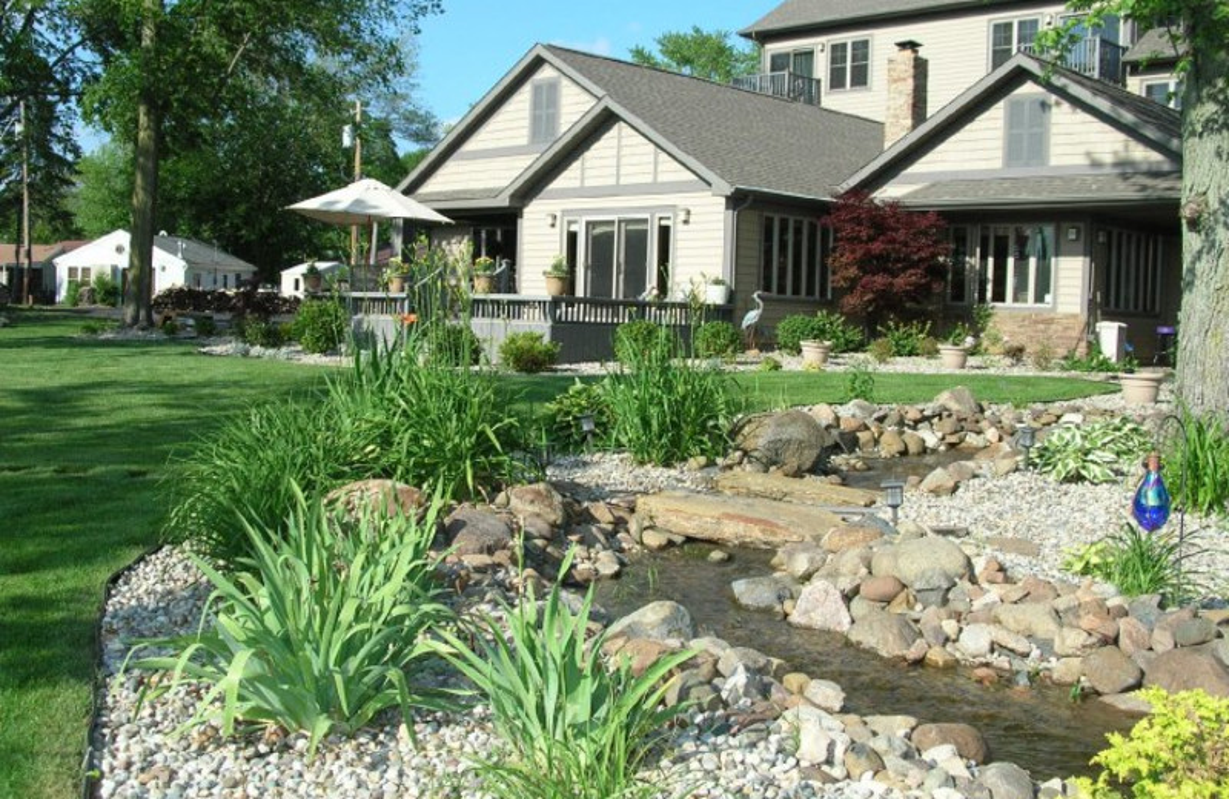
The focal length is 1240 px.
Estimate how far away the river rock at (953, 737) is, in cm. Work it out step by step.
Edge pixels: (911, 732), (988, 747)
Physical size ~ 29.8 cm
Size in the image = sqrt((988 - 911)**2 + (747 - 732)**2) = 78 px
Distance = focal length * physical size / size in the image = 1240 * 29.8 / 78 = 473.7 cm
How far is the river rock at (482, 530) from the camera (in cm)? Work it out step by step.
Edge pixels: (444, 529), (512, 529)
Physical size ~ 37.3 cm
Size in the image = 512 - 444 = 68 px
Distance = focal length * physical size / size in the image = 1240 * 37.3 / 68 = 680.2 cm
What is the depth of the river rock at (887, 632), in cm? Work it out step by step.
Edge pixels: (846, 635), (919, 635)
Physical size ~ 37.7 cm
Size in the image = 919 - 846 = 73 px
Distance = focal length * physical size / size in the image = 1240 * 37.7 / 73 = 640.4 cm
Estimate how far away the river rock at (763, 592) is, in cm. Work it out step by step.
Edge pixels: (730, 587), (795, 595)
Physical size ~ 37.5 cm
Size in the image = sqrt((795 - 730)**2 + (595 - 587)**2) = 65 px
Distance = focal length * physical size / size in the image = 1240 * 37.5 / 65 = 715.4 cm
